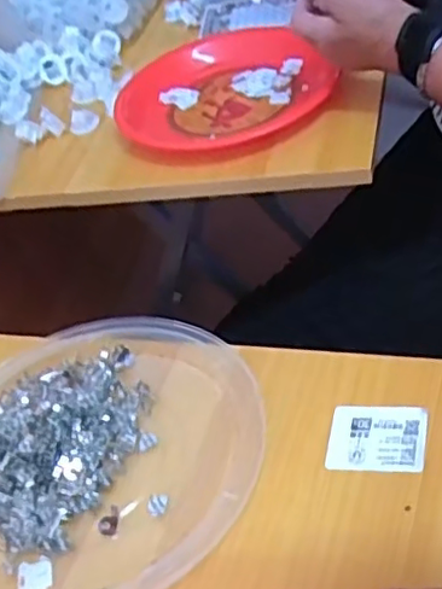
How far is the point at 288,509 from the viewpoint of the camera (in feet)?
1.211

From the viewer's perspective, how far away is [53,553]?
1.282 feet

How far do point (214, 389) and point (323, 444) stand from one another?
8.9 centimetres

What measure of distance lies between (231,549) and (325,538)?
52mm

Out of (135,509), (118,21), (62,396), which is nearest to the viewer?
(135,509)

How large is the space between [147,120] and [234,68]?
0.379ft

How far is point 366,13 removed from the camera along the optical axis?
60.2cm

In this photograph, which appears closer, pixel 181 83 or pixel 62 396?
pixel 62 396

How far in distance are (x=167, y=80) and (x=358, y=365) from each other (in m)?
0.435

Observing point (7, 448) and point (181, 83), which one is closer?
point (7, 448)

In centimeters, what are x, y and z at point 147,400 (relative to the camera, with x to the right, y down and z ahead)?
(-4.8, 7.3, 46.3)

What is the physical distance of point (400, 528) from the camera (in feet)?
1.139

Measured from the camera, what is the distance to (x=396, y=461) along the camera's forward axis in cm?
38.1

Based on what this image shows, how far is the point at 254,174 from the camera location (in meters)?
0.643

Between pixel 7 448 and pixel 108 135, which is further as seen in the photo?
pixel 108 135

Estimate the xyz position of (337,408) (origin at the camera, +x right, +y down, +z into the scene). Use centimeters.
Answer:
(7.4, 7.3, 42.1)

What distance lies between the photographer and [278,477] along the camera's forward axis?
1.272 feet

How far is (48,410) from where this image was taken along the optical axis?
441 mm

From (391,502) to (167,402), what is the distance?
17.4cm

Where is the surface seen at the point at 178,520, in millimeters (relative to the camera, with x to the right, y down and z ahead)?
(-25, 131, 384)

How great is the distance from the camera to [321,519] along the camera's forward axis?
1.190 feet

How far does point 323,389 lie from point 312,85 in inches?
15.59

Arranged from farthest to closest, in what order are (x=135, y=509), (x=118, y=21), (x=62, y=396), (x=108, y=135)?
(x=118, y=21), (x=108, y=135), (x=62, y=396), (x=135, y=509)
